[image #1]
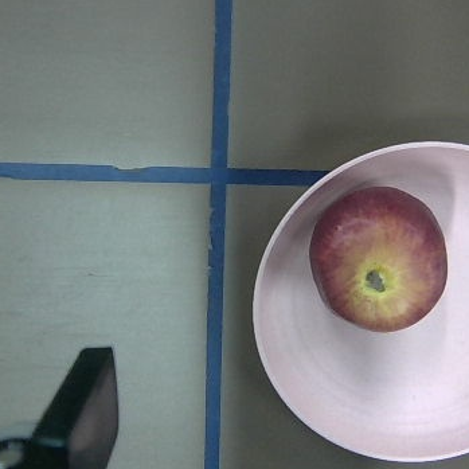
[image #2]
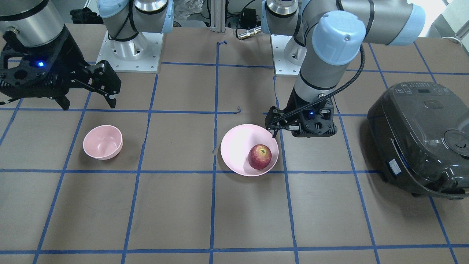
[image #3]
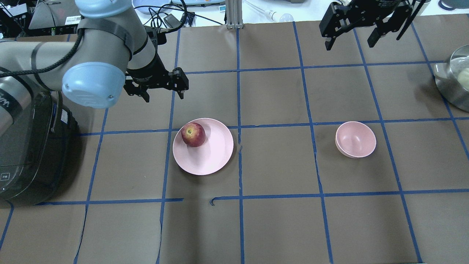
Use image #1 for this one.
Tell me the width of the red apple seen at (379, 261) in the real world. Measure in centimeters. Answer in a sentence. I'd say 6.9 cm.
